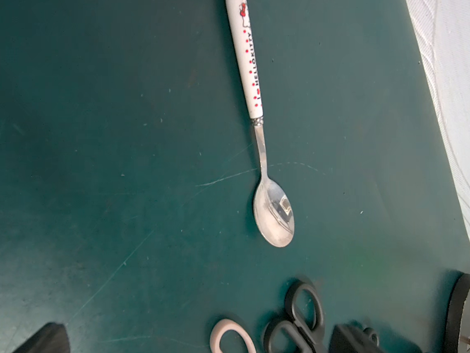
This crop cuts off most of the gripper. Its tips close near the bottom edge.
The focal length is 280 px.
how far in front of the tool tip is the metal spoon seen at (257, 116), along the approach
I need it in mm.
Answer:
138mm
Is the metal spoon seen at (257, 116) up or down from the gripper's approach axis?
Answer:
Up
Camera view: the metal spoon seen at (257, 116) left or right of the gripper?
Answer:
Right
